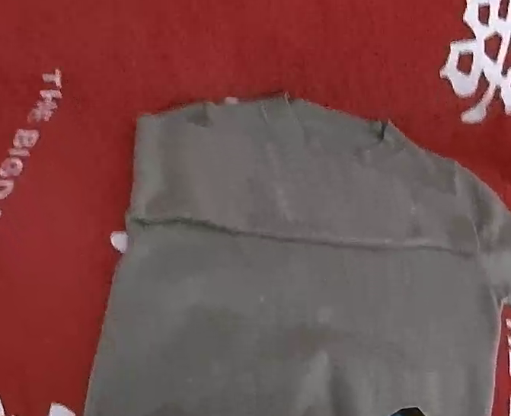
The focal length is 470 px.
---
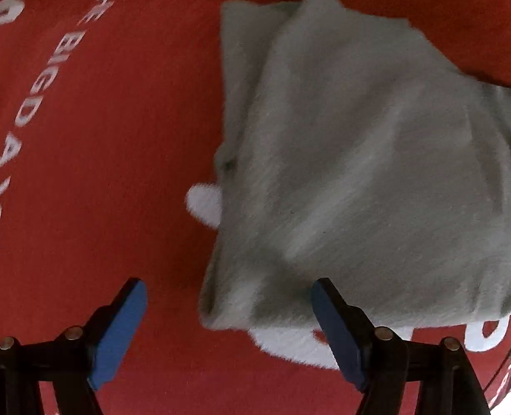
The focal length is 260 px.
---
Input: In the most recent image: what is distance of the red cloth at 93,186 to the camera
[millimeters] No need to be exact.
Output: 140 millimeters.
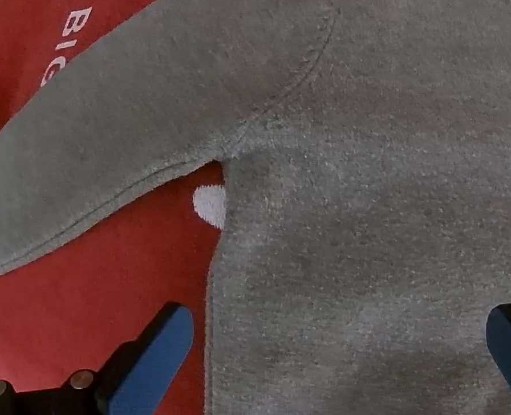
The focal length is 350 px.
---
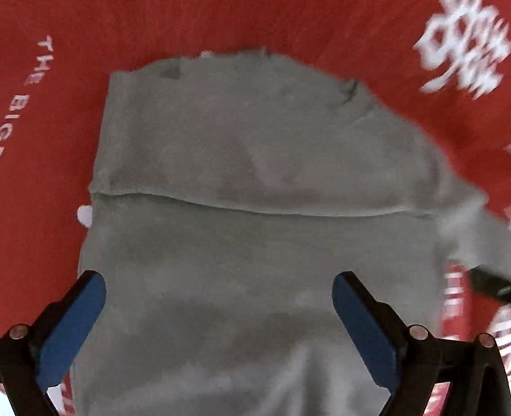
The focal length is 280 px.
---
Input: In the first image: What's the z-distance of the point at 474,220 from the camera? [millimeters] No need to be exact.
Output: It's about 562 millimeters away.
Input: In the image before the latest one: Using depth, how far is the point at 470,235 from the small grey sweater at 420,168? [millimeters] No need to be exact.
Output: It comes to 47 millimeters.
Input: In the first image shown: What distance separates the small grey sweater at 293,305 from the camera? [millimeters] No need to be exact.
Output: That's 471 millimeters.
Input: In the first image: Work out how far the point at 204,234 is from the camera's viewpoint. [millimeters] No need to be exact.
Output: The camera is 506 millimeters from the point at 204,234.
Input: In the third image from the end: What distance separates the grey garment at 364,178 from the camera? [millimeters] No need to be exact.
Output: It's roughly 149 millimeters from the lens.
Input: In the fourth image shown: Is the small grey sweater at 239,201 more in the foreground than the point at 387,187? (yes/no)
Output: Yes.
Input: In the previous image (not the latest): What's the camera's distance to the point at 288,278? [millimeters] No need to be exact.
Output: Approximately 184 millimeters.
